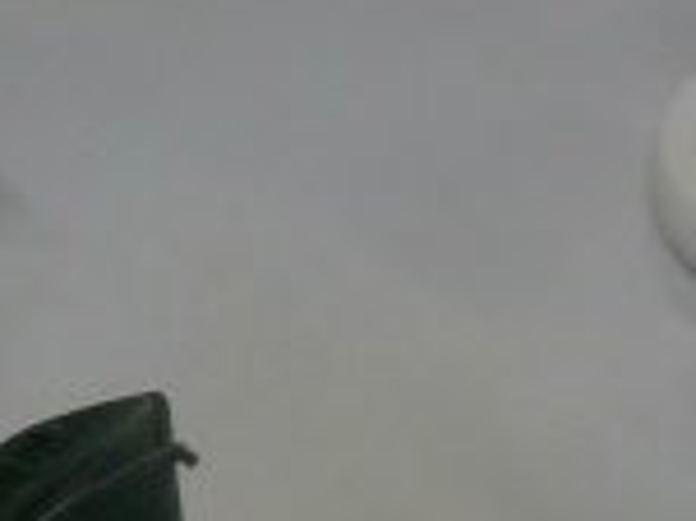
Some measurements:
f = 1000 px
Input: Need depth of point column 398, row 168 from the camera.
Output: Close to 345mm.
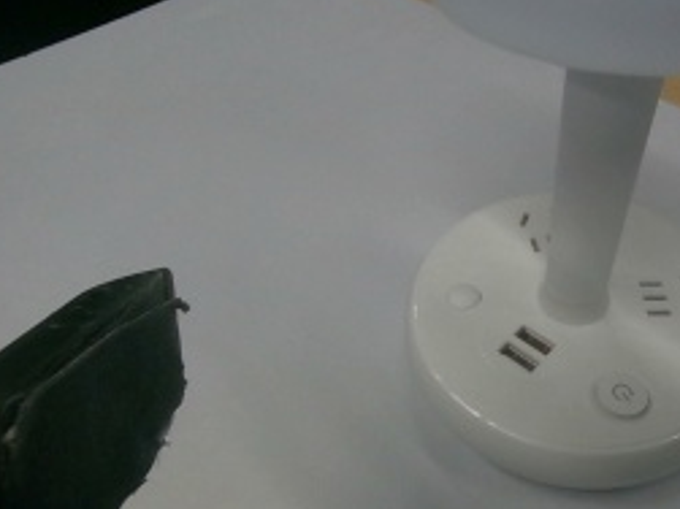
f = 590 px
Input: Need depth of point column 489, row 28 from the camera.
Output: Close to 110mm.
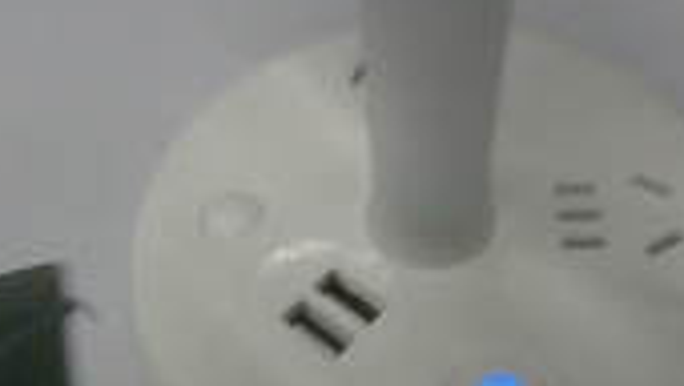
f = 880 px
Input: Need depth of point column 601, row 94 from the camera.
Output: Close to 183mm.
